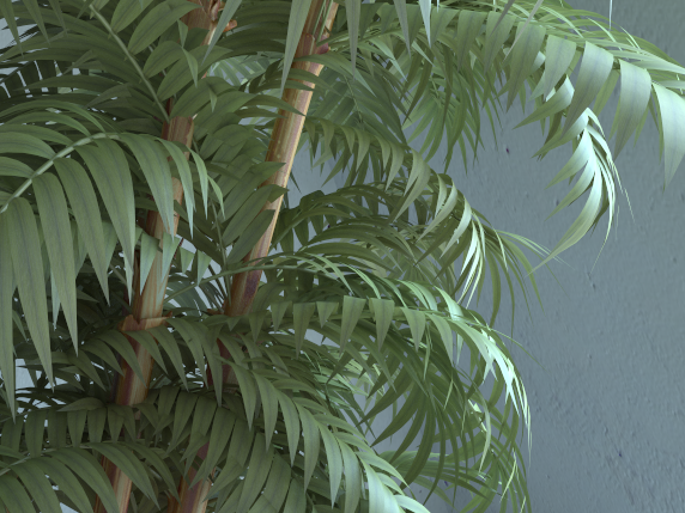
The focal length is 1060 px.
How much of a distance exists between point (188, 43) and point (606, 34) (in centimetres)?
45

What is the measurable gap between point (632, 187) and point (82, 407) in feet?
3.78

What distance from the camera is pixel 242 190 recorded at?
0.87 metres

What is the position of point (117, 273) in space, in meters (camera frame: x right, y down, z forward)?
(-0.18, 0.01, 0.84)

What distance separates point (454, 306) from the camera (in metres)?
0.89

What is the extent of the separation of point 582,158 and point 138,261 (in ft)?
1.30

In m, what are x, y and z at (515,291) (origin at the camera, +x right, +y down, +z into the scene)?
(0.34, 0.07, 2.09)

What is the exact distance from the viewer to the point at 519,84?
2.05ft

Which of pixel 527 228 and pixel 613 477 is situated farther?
pixel 613 477

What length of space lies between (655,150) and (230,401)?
1034mm

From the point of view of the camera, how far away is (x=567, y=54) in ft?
2.03

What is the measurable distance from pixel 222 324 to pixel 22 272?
274 mm

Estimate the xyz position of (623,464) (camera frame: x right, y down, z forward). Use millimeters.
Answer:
(555, 411, 2111)

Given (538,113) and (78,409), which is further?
(78,409)

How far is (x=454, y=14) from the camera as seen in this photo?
0.69 m

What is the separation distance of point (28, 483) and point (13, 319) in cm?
14

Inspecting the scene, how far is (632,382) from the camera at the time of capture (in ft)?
6.46

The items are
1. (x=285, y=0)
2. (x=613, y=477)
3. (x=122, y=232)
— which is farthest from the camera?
(x=613, y=477)

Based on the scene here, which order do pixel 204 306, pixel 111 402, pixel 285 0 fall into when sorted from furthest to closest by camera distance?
pixel 204 306 → pixel 285 0 → pixel 111 402

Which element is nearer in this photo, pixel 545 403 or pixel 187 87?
pixel 187 87

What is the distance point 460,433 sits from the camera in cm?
92

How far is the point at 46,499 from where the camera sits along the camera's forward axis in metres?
0.69

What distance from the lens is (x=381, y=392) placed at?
1.29 meters
